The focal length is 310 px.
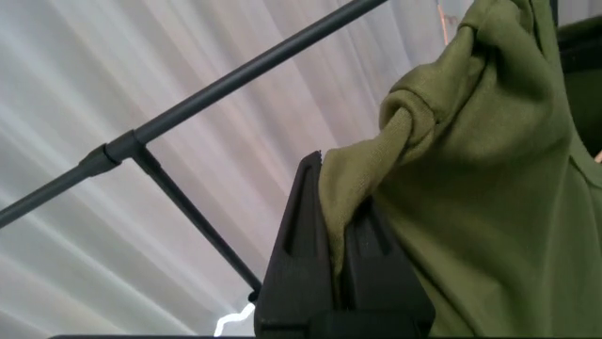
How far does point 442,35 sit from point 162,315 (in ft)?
5.511

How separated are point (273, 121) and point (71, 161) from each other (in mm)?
686

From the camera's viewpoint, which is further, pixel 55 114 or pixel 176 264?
pixel 176 264

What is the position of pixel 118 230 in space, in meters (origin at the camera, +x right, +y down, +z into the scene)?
(-0.692, 0.229, 1.148)

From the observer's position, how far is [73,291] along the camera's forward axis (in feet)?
3.877

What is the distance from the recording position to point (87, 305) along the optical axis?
122.6 cm

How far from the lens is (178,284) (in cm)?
133.1

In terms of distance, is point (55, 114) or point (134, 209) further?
point (134, 209)

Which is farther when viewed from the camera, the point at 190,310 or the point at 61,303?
the point at 190,310

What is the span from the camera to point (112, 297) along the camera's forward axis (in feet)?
4.091

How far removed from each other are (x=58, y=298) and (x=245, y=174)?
0.875 m

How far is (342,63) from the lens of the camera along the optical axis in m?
1.119

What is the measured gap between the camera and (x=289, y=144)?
1.205m

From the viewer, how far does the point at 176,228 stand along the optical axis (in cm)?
120.7

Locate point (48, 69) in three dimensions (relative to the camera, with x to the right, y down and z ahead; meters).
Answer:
(-0.738, -0.297, 0.880)

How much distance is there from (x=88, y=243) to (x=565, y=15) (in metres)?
2.069

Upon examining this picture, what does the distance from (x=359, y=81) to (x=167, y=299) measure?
1.239 metres

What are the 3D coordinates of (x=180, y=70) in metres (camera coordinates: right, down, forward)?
(-0.386, -0.324, 0.978)

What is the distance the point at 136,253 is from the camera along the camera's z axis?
1.212 metres

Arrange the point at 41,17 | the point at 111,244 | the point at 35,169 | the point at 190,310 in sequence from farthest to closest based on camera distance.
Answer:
the point at 190,310 → the point at 111,244 → the point at 35,169 → the point at 41,17

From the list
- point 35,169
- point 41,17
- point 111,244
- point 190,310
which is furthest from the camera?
point 190,310

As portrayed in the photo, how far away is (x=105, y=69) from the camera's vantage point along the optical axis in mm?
921

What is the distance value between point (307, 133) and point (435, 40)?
2.019 ft
